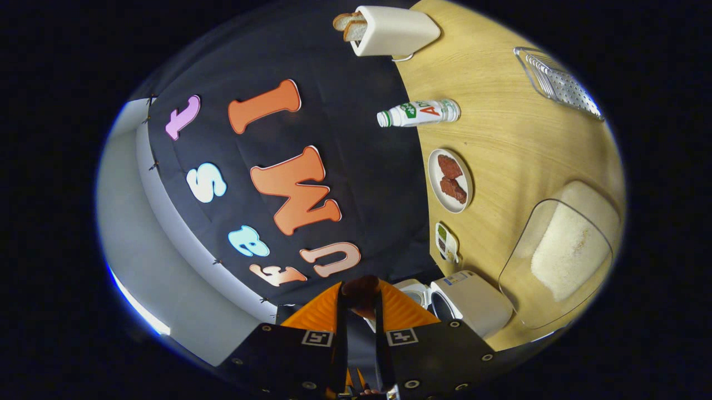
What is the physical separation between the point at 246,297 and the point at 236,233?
0.904 m

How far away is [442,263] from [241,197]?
3.363 feet

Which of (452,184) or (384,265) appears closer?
(452,184)

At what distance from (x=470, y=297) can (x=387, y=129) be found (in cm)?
69.1

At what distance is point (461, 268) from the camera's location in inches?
22.94

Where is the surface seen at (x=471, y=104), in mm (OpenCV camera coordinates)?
(236, -234, 253)

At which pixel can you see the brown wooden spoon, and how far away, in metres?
[361,294], 0.111 metres

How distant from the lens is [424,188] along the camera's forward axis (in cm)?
79.5

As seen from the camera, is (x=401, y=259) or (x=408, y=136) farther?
(x=401, y=259)

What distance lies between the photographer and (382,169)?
28.35 inches

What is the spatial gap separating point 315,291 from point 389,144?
1.139 m

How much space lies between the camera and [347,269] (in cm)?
100.6

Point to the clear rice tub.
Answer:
[562, 255]

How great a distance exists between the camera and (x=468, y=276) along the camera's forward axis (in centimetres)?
38.6

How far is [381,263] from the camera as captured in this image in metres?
1.019

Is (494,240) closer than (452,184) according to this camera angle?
Yes

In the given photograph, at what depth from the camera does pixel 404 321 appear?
7.7 cm

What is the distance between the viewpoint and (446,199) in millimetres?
533

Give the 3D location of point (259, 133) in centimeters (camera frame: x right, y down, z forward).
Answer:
(-38.1, -31.6, 56.6)
